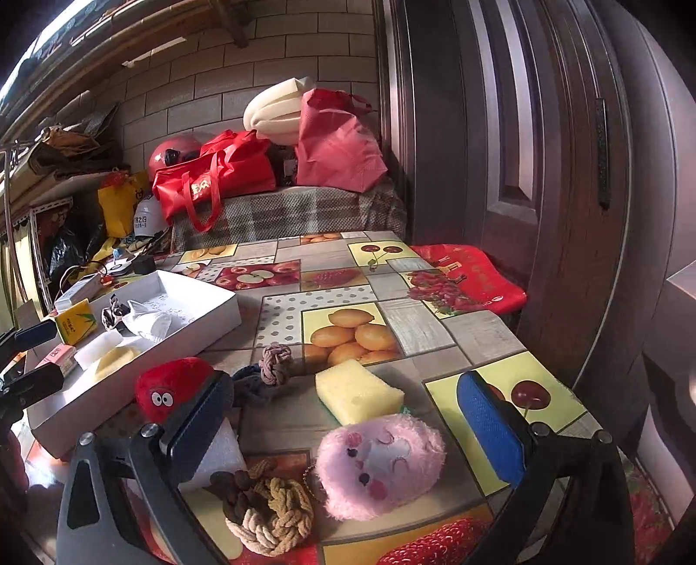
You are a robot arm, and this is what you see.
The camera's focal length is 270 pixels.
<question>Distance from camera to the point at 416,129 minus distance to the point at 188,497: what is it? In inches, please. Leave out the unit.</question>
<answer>20.5</answer>
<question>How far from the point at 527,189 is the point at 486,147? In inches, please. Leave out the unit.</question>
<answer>7.9</answer>
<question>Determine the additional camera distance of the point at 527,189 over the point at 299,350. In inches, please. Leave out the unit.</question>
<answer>7.6</answer>
